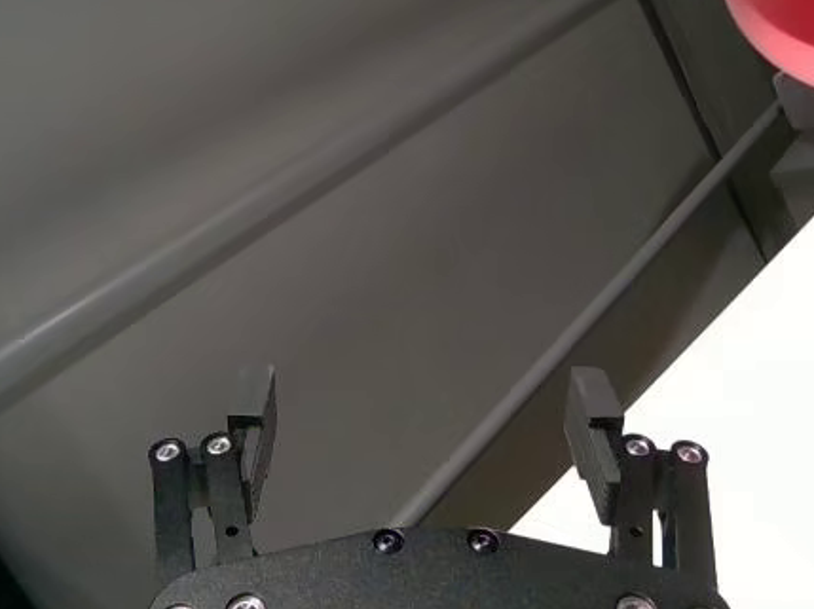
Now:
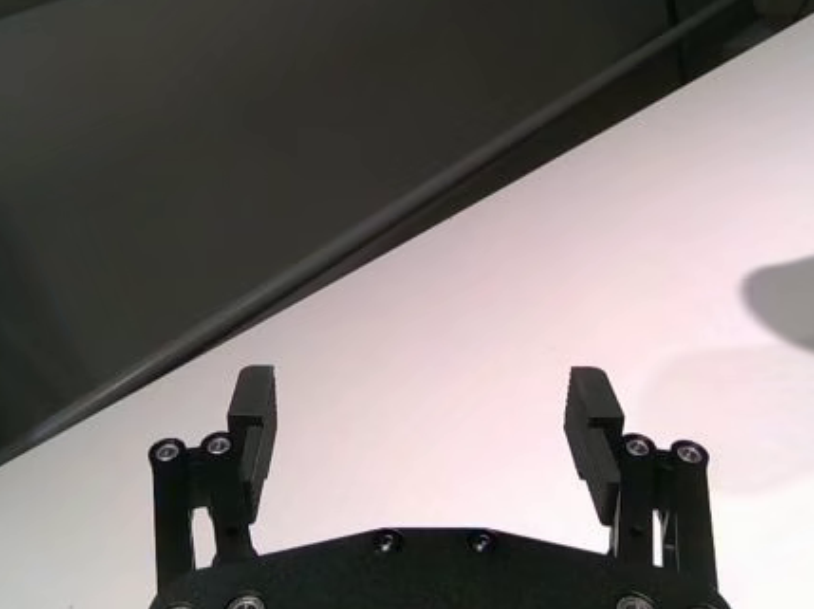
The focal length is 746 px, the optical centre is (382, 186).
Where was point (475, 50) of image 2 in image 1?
[531, 230]
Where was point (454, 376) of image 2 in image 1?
out of view
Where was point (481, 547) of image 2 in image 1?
on the gripper
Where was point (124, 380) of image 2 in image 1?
out of view
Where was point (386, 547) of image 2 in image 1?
on the gripper
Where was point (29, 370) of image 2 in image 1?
out of view
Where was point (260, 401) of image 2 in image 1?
on the gripper
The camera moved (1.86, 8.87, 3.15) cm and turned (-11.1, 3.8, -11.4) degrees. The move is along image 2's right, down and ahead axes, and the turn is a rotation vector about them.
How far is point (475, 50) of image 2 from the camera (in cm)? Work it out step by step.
Match in image 1: (531, 230)
Lens distortion: small
Without the rotation = (531, 230) rotated by (11.1, -3.8, 11.4) degrees = (484, 110)
Disparity in y = 110 - 50 = 60 px
Pixels from centre = 110 - 186 = -76 px
Depth = (focal length · move down - pixels from centre · move ahead) / disparity = (746 · 8.87 - (-76) · 3.15) / 60 = (6617.02 - (-239.4)) / 60 = 6856.42 / 60 = 114.3 cm
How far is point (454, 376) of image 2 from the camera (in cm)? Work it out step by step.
Match in image 1: out of view, so can't triangulate
Estimated depth ≈ 34.2 cm
